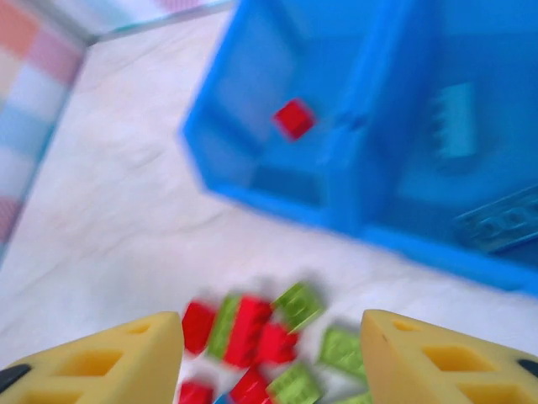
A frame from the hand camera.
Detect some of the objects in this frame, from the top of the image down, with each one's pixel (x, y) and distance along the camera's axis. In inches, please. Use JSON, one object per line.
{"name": "red toy brick", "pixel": [294, 119], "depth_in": 13.7}
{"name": "blue plastic bin", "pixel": [387, 123], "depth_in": 9.5}
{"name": "blue toy brick", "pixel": [454, 132], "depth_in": 10.1}
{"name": "blue toy brick", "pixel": [511, 220], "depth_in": 9.1}
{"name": "green toy brick", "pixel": [300, 305], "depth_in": 11.4}
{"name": "red toy brick", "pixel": [253, 314], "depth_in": 11.6}
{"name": "red toy brick", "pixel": [198, 317], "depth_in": 13.1}
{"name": "green toy brick", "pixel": [220, 333], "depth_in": 12.9}
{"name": "red toy brick", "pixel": [276, 345], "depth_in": 10.9}
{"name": "green toy brick", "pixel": [340, 349], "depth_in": 10.7}
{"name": "green toy brick", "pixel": [296, 385], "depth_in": 10.7}

